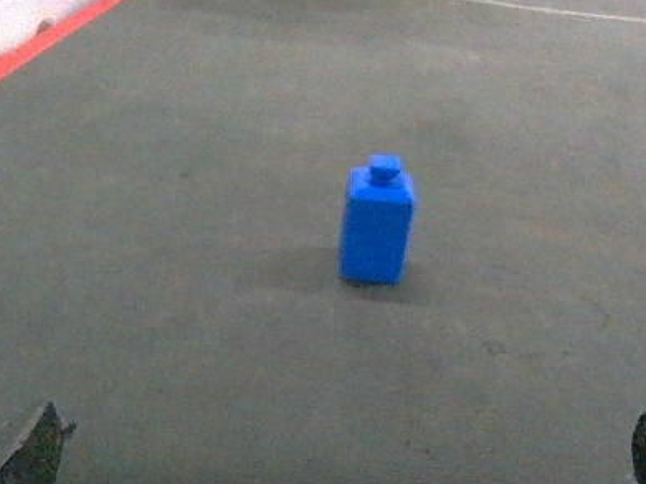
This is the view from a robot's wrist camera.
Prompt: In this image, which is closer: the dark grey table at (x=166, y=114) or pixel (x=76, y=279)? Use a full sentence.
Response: Between pixel (x=76, y=279) and the dark grey table at (x=166, y=114), the nearer to the camera turns out to be pixel (x=76, y=279).

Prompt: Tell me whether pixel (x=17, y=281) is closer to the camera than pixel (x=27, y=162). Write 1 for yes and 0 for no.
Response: 1

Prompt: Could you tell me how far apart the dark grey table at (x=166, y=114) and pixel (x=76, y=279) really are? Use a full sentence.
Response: The actual distance between the dark grey table at (x=166, y=114) and pixel (x=76, y=279) is close to 33.5 cm.

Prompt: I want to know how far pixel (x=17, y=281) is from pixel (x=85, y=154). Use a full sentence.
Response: The 3D distance between pixel (x=17, y=281) and pixel (x=85, y=154) comes to 22.1 cm.

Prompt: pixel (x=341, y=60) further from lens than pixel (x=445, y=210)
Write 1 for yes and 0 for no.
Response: 1

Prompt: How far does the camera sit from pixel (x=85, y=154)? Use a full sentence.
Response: In this image, the depth of pixel (x=85, y=154) is roughly 64.9 cm.

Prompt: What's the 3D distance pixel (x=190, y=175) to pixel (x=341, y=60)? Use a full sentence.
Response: The straight-line distance between pixel (x=190, y=175) and pixel (x=341, y=60) is 46.9 cm.

